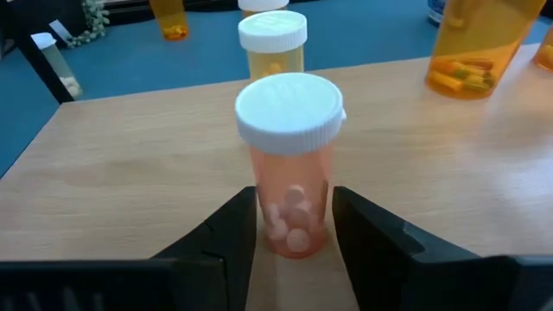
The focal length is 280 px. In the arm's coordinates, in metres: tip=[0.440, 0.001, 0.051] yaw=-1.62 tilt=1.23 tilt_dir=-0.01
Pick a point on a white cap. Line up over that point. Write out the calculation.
White cap: at (289, 105)
Where the gripper would land: (302, 201)
Error right in the image ~ -0.002 m
Error up in the image ~ -0.015 m (measured parallel to the ground, though from here the point appears above the landing spot)
Image right, in the arm's axes = (cos(yaw), sin(yaw)) = (cos(-1.62), sin(-1.62)) = (-0.049, -0.999)
Image up, in the arm's axes = (-sin(yaw), cos(yaw)) = (0.999, -0.049)
Move = error right * image right + error up * image up = -0.002 * (-0.049, -0.999) + (-0.015) * (0.999, -0.049) = (-0.015, 0.003) m
New position = tip + move = (0.440, 0.001) + (-0.015, 0.003) = (0.425, 0.004) m
Distance to move = sqrt((-0.015)**2 + 0.003**2) = 0.015 m
Lined up to begin with (within 0.02 m)? 0.015 < 0.02, so yes
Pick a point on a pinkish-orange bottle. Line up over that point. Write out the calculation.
Pinkish-orange bottle: at (289, 164)
Where the gripper would land: (302, 201)
Error right in the image ~ -0.003 m
Error up in the image ~ -0.022 m (measured parallel to the ground, though from here the point appears above the landing spot)
Image right, in the arm's axes = (cos(yaw), sin(yaw)) = (cos(-1.62), sin(-1.62)) = (-0.049, -0.999)
Image up, in the arm's axes = (-sin(yaw), cos(yaw)) = (0.999, -0.049)
Move = error right * image right + error up * image up = -0.003 * (-0.049, -0.999) + (-0.022) * (0.999, -0.049) = (-0.022, 0.004) m
New position = tip + move = (0.440, 0.001) + (-0.022, 0.004) = (0.418, 0.005) m
Distance to move = sqrt((-0.022)**2 + 0.004**2) = 0.022 m
Lined up to begin with (within 0.02 m)? 0.022 >= 0.02, so no
